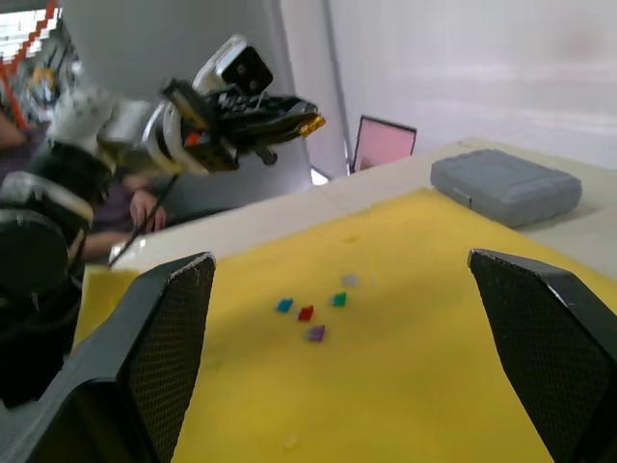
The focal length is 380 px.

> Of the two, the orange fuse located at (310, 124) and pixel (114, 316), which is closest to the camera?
In this photo, of the orange fuse located at (310, 124) and pixel (114, 316), the one closer to the camera is pixel (114, 316).
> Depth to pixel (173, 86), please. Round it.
The distance between the lens and pixel (173, 86) is 28 cm.
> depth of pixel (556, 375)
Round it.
Relative to the camera, pixel (556, 375) sits at a depth of 7 cm.
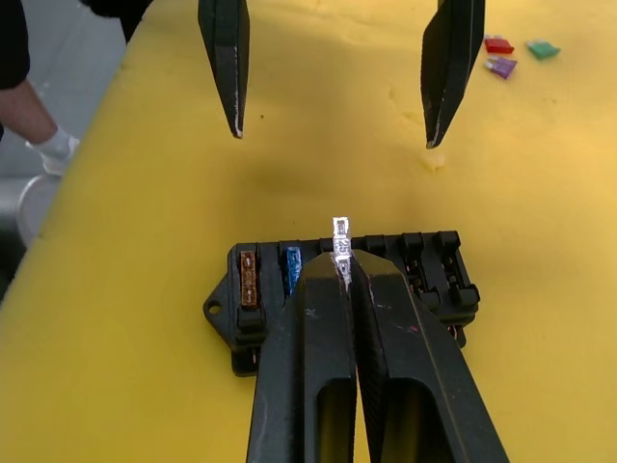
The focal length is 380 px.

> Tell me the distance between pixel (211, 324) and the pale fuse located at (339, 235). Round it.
Measured point to point, pixel (211, 324) and the pale fuse located at (339, 235) are 7 cm apart.
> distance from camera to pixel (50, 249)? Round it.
The camera is separated from pixel (50, 249) by 16 cm.
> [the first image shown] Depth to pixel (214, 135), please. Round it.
The depth at pixel (214, 135) is 30 cm.
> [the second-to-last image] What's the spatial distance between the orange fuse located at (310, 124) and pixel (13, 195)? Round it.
The real-world distance between the orange fuse located at (310, 124) and pixel (13, 195) is approximately 25 cm.
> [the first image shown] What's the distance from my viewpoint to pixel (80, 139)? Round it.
The depth at pixel (80, 139) is 34 cm.
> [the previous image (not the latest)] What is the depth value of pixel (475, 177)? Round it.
The distance from the camera to pixel (475, 177) is 59 cm.
